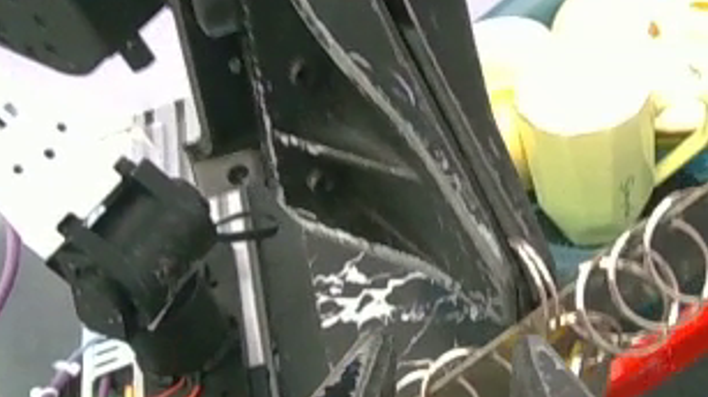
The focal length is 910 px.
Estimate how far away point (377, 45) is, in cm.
19.7
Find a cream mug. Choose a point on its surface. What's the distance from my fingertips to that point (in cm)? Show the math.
Where the fingertips would meet: at (452, 351), depth ≈ 14.9 cm
Cream mug: at (584, 107), depth ≈ 52.6 cm
Ahead = object depth - fingertip depth = 52.6 - 14.9 = 37.7 cm
Right of the fingertips ≈ 7.2 cm
Down from the fingertips ≈ -9.3 cm
Total distance = √(ahead² + right² + down²) = √(37.7² + 7.2² + (-9.3)²) = 39.5 cm
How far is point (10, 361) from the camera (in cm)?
65.1
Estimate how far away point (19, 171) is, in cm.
47.9
